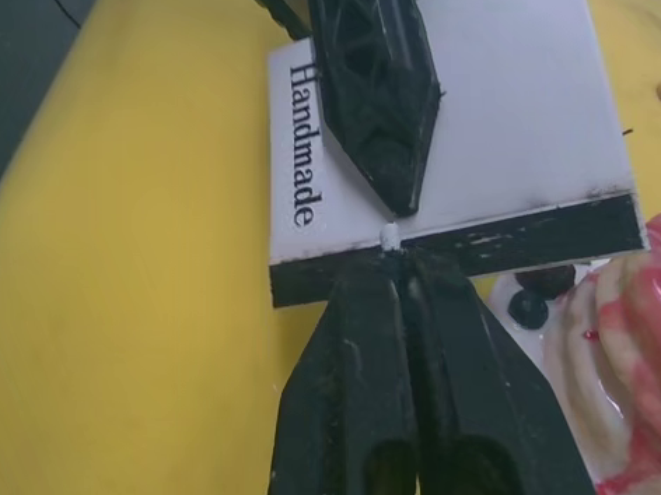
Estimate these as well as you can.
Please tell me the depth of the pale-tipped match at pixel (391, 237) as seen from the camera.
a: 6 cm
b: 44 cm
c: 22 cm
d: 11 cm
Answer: d: 11 cm
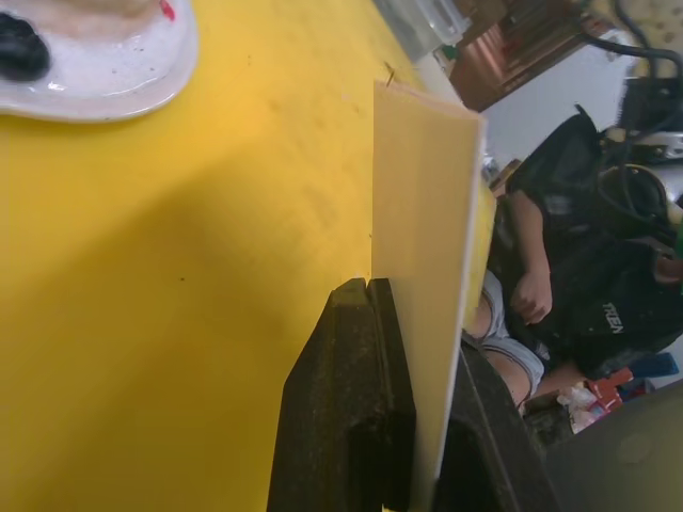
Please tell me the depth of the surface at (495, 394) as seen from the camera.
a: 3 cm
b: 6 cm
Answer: b: 6 cm
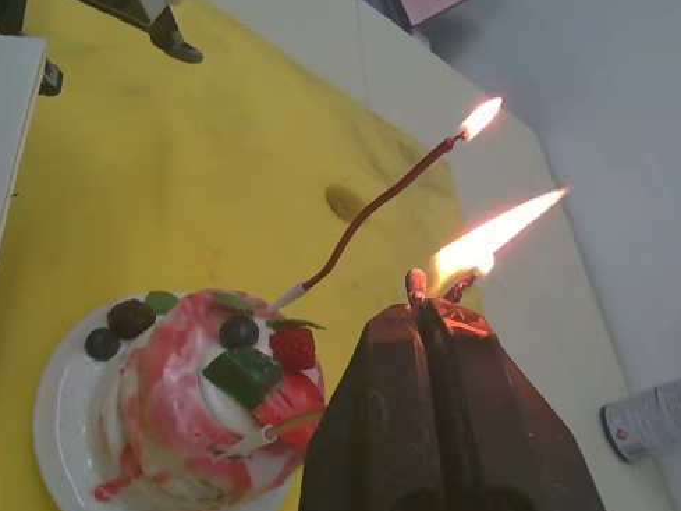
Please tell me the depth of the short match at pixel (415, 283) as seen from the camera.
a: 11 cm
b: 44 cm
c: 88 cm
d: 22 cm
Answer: a: 11 cm
